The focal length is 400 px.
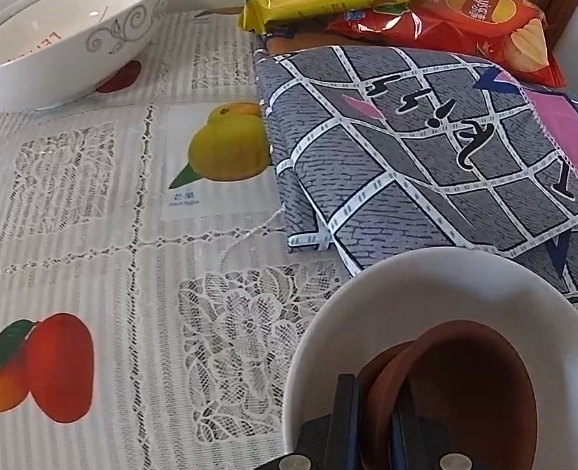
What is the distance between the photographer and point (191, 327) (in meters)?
0.174

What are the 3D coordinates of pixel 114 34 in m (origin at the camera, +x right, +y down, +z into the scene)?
(-0.123, -0.135, 0.228)

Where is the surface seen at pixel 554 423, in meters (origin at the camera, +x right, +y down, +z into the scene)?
(0.098, 0.070, 0.114)

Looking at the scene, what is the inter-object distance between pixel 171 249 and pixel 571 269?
0.703 feet

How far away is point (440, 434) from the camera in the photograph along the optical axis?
0.080 meters

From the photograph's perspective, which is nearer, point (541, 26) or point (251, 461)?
point (251, 461)

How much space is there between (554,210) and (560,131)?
0.243 ft

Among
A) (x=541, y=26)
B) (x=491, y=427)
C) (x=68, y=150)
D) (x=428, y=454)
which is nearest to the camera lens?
(x=428, y=454)

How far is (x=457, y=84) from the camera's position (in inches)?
8.70

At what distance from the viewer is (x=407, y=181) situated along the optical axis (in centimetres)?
15.3

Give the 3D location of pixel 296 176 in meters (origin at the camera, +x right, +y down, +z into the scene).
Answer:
(0.003, -0.028, 0.193)

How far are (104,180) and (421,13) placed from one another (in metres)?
0.265

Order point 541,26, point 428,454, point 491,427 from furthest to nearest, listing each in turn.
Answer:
point 541,26
point 491,427
point 428,454

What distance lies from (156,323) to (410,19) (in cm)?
28.8

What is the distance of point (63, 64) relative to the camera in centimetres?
21.8

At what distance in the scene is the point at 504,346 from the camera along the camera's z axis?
0.112 metres

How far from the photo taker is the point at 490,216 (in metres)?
0.181

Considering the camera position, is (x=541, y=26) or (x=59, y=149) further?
(x=541, y=26)

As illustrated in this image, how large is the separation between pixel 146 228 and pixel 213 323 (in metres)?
0.066

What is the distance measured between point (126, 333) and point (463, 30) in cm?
31.0

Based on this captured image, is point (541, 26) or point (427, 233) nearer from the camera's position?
point (427, 233)

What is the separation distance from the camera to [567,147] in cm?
21.5

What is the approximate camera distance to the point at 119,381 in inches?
6.21
